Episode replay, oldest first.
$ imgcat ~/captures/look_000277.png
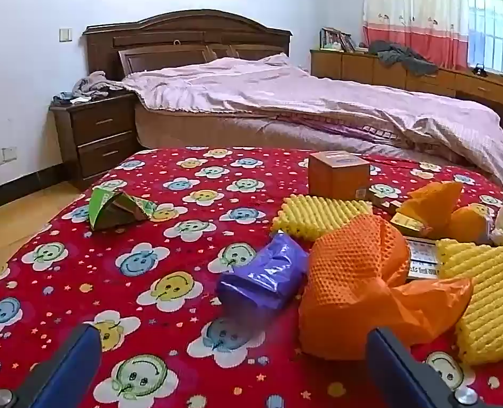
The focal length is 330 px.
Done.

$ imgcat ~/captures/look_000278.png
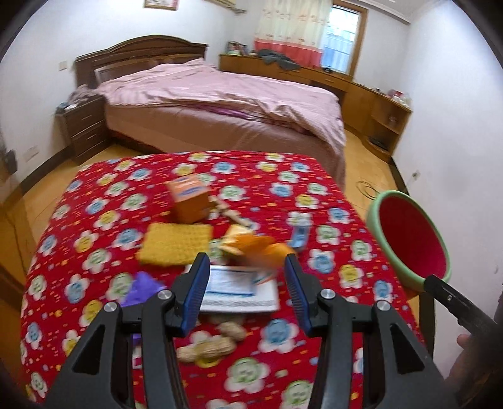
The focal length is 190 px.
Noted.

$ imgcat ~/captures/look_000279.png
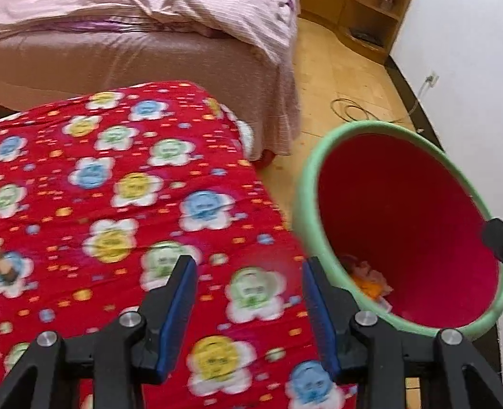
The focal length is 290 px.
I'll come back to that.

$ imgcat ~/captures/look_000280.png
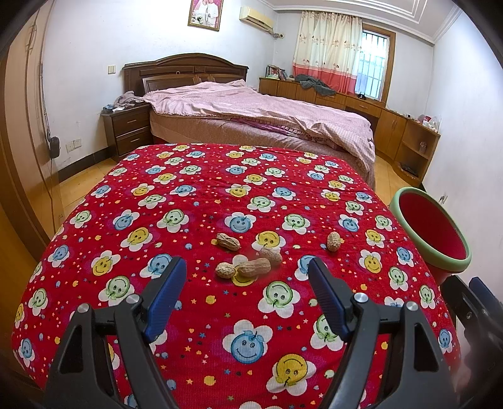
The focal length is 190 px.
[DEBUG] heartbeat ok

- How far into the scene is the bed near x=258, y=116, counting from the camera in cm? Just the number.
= 105
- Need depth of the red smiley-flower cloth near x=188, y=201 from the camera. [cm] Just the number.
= 27
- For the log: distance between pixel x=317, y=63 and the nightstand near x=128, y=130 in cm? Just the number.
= 329
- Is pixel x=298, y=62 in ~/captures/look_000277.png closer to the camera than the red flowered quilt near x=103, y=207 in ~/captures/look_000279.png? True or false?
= false
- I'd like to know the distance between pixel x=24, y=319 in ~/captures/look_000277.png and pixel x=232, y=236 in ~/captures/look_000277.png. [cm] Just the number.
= 17
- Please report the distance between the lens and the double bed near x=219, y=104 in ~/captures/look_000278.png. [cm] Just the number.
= 93
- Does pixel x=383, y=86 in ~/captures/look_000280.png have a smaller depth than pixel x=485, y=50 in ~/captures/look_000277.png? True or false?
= true
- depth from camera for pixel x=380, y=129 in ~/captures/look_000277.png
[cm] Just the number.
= 101
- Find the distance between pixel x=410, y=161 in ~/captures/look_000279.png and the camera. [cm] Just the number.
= 32
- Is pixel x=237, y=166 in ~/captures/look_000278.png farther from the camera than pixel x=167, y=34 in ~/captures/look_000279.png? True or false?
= false
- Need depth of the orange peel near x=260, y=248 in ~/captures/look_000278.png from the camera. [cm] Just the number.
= 18
